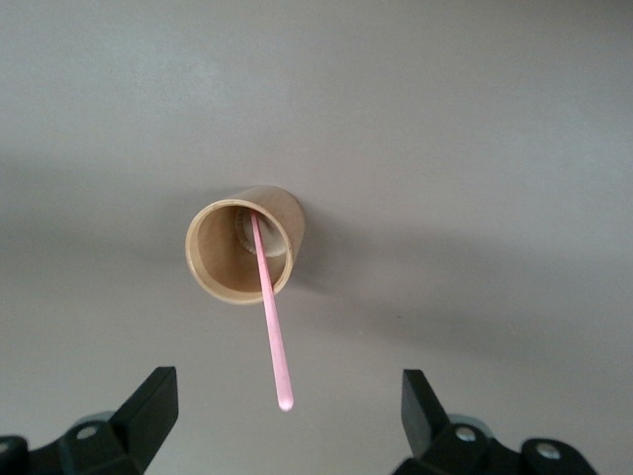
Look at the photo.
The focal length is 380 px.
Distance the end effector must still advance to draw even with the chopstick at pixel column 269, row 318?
Something like 10.3 cm.
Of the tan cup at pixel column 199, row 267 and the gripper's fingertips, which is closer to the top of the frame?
The tan cup at pixel column 199, row 267 is nearer the top of the frame than the gripper's fingertips.
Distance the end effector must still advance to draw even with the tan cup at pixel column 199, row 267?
Something like 13.6 cm.
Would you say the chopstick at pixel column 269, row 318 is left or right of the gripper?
Left, I think.
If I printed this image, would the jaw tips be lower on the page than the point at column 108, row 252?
Yes.
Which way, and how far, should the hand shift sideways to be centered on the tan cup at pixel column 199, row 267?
That's 8.1 cm to the left.
